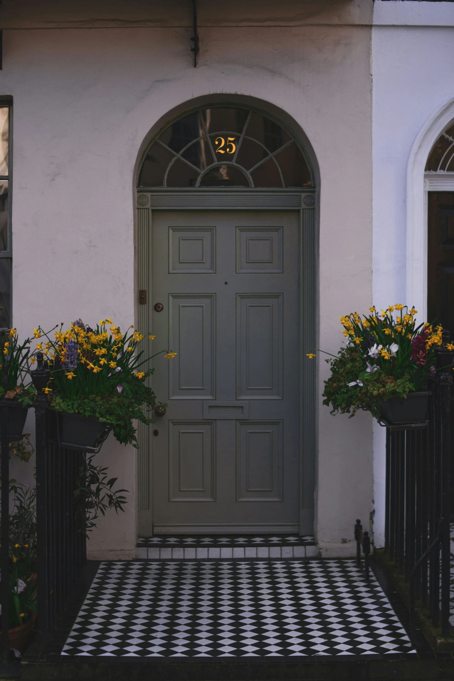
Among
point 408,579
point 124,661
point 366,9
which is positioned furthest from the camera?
point 366,9

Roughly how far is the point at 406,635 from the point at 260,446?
1832 millimetres

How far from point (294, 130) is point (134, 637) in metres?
3.66

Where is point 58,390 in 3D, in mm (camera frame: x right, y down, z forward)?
(-958, 283, 3580)

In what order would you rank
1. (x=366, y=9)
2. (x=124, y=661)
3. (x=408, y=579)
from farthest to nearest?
(x=366, y=9) > (x=408, y=579) > (x=124, y=661)

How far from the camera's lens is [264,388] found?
498 cm

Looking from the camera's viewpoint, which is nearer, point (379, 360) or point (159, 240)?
point (379, 360)

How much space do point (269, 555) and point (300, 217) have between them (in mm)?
2577

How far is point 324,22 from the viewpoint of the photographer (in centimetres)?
465

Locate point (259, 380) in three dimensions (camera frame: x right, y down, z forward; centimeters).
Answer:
(26, 32, 498)

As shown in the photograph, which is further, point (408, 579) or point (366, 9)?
point (366, 9)

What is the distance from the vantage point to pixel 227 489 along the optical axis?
16.3 ft

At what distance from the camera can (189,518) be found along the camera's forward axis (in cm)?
498

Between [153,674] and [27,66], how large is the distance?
415 cm

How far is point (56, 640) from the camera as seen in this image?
3465mm

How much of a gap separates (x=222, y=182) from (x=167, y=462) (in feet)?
7.34

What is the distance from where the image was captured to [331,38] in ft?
15.3

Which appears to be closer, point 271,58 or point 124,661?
point 124,661

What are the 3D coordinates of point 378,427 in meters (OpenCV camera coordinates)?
(1.13, 0.65, 4.69)

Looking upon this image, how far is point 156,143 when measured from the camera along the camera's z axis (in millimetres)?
4863

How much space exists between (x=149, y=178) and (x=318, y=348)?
1846 mm

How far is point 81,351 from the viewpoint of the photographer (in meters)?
3.58

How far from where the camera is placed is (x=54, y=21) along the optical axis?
4637 millimetres
